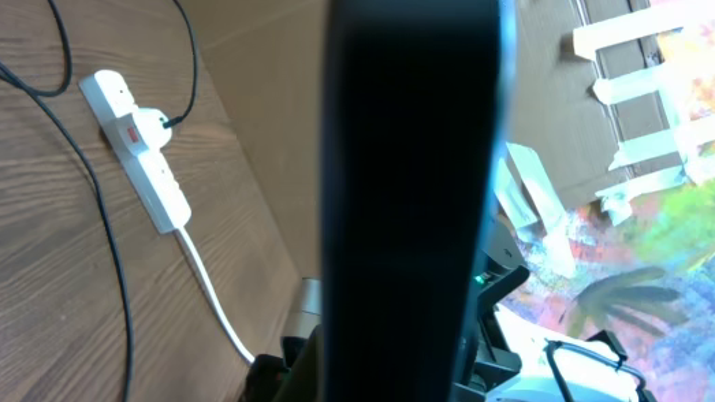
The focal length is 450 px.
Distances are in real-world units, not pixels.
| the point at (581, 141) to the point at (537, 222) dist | 19 cm |
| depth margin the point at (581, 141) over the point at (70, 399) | 56 cm |
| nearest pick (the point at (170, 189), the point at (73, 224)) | the point at (73, 224) |
